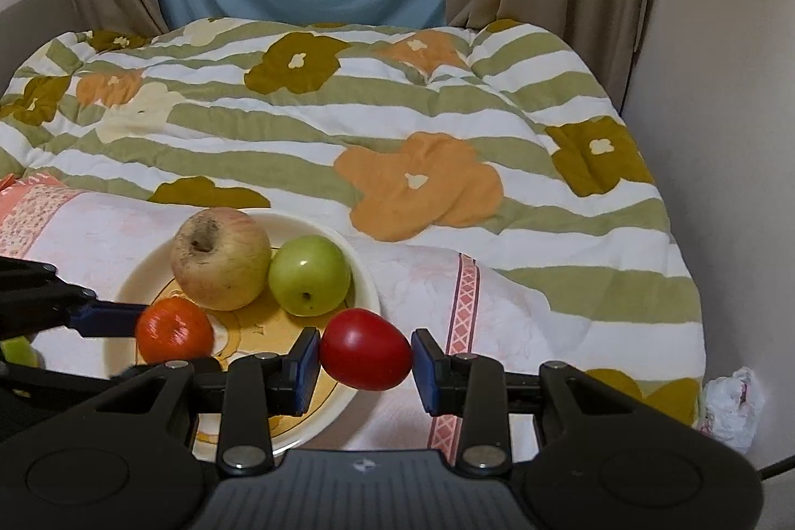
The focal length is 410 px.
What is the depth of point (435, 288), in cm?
30.2
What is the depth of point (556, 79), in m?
0.80
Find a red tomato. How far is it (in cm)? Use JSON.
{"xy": [365, 347], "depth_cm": 13.1}
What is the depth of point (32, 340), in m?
0.28
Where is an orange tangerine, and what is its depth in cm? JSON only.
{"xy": [175, 331], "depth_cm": 17.0}
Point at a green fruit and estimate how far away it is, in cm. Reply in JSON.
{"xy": [21, 351], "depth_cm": 23.4}
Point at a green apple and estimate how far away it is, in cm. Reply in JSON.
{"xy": [308, 274], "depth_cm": 25.7}
